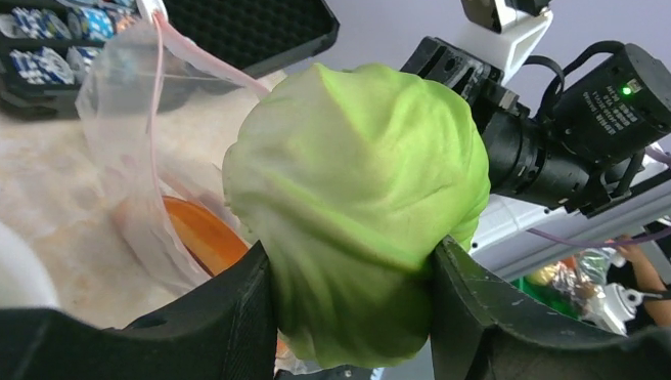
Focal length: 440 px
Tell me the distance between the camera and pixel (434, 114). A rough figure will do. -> ~5 inches
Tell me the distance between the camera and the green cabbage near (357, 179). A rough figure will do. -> ~4 inches
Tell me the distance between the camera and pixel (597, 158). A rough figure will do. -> ~10 inches
